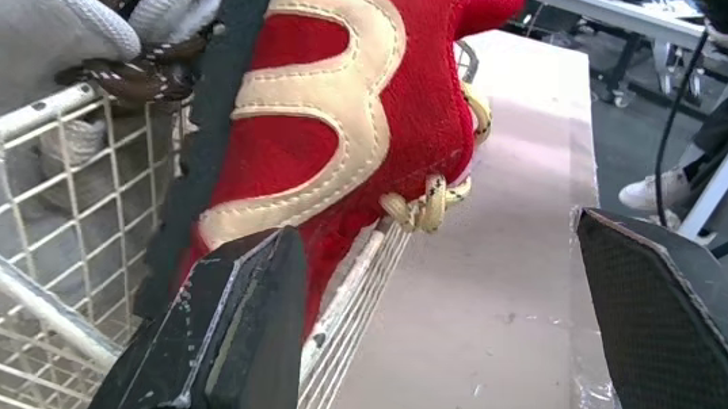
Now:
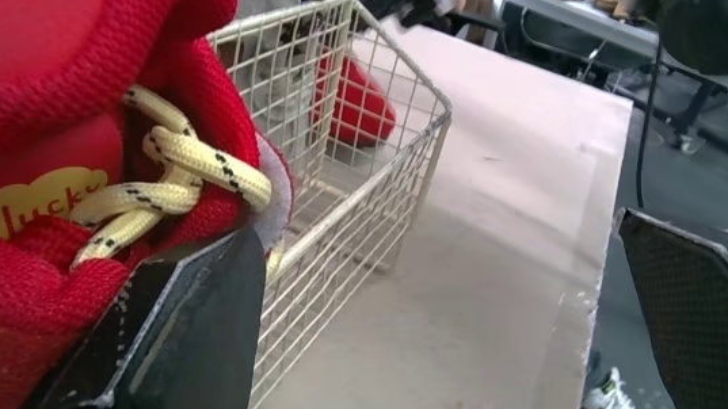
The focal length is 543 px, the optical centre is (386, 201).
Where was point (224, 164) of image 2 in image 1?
moved
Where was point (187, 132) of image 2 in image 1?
moved
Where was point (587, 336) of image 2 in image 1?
hidden
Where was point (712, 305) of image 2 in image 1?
on the gripper
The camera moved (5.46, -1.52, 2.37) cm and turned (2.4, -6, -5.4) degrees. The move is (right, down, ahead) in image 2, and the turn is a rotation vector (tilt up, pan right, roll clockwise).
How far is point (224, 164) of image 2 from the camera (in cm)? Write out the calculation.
In image 1: it moved, so can't triangulate
Depth ~ 9.1 cm
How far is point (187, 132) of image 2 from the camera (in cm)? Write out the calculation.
In image 1: it moved, so can't triangulate
Depth ~ 9.0 cm
